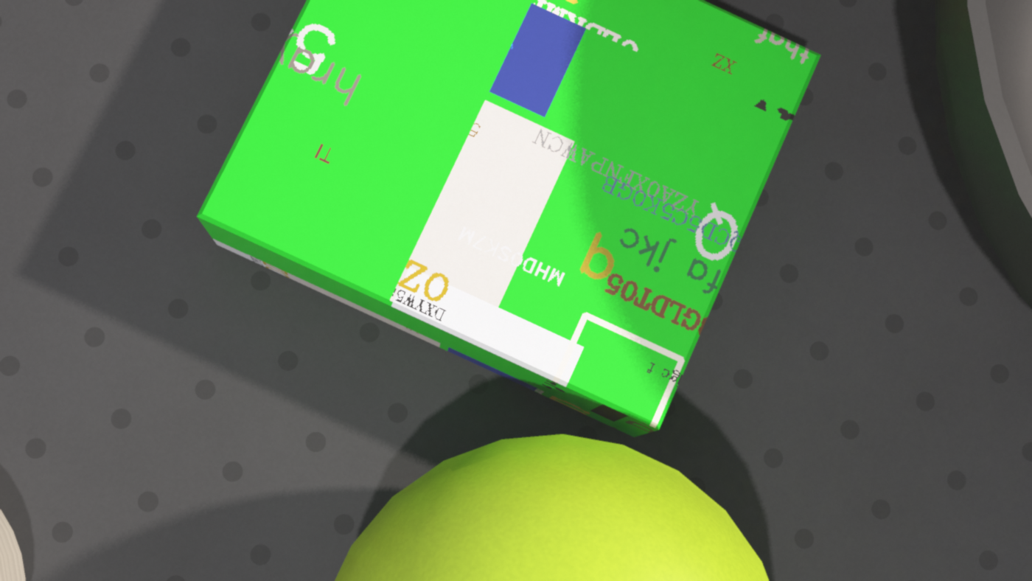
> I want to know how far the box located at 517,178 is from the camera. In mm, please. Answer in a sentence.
The depth is 257 mm.
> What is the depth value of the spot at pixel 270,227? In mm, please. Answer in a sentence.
It's about 252 mm away.
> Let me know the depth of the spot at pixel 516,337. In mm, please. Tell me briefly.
252 mm, roughly.
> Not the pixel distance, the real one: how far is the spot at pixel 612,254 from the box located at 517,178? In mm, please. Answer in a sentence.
That's roughly 22 mm.
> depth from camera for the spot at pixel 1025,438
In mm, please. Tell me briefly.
287 mm or so.
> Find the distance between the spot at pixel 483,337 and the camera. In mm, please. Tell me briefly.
About 252 mm.
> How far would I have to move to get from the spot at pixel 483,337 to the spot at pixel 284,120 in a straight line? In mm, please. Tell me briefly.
Roughly 54 mm in a straight line.
